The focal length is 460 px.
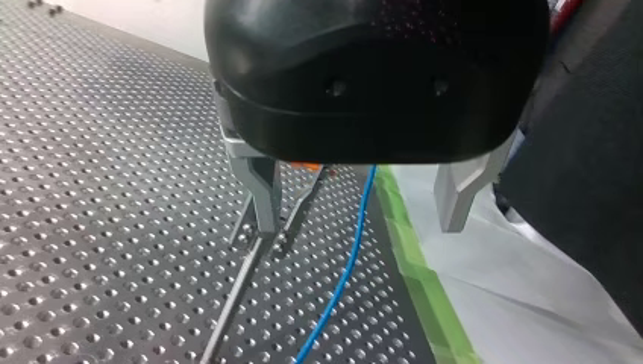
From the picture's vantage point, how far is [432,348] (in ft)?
1.337

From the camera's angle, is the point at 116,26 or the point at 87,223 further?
the point at 116,26

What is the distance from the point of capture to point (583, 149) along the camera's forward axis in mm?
781

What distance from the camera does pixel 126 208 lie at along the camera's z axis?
397 millimetres

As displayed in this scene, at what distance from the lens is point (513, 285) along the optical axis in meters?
0.584

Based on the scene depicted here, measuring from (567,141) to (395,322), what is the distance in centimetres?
57.5

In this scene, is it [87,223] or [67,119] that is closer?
[87,223]

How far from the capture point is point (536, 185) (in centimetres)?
84.7

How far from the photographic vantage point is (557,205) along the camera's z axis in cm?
80.3

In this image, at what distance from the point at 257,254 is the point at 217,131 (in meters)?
0.387

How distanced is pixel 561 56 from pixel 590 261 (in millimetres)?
662

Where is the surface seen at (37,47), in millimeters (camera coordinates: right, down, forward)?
(-371, -191, 591)

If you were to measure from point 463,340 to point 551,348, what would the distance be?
13.2 cm

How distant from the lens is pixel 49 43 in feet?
2.025

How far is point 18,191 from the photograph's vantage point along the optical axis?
362 mm

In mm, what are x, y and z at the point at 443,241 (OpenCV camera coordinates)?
(153, 60, 603)

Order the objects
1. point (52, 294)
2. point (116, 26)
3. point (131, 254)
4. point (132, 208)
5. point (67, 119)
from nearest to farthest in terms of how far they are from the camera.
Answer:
point (52, 294), point (131, 254), point (132, 208), point (67, 119), point (116, 26)

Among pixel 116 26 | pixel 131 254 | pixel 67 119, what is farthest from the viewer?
pixel 116 26

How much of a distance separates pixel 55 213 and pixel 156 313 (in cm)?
12.1

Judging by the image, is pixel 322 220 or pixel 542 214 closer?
pixel 322 220

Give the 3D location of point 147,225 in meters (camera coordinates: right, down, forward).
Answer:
(-0.151, 0.024, 0.391)

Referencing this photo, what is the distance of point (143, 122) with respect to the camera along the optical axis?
539mm

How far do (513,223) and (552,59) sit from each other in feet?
2.029
